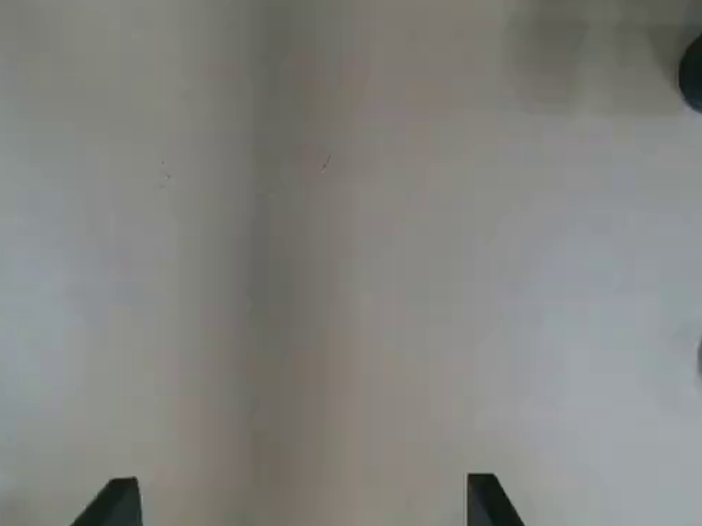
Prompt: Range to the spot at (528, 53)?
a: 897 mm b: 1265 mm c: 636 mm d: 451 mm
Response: c

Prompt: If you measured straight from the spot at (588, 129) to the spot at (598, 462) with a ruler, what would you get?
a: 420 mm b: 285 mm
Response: a

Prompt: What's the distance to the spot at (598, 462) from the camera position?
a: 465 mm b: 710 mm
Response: b

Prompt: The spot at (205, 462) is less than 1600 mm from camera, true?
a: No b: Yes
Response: b

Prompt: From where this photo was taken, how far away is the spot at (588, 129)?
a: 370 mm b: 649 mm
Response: b

